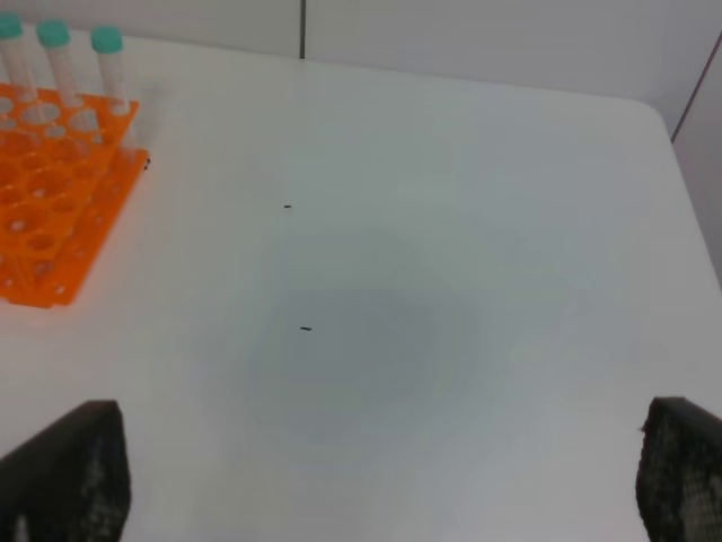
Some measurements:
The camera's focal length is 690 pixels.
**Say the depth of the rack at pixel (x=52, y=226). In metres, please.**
0.447 metres

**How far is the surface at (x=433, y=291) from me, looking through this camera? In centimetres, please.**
50.9 centimetres

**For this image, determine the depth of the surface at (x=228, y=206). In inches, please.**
21.6 inches

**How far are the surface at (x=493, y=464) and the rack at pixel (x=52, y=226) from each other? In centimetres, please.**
31.6 centimetres

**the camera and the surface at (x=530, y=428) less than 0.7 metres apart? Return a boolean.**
True

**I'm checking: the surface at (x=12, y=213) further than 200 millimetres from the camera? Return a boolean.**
True

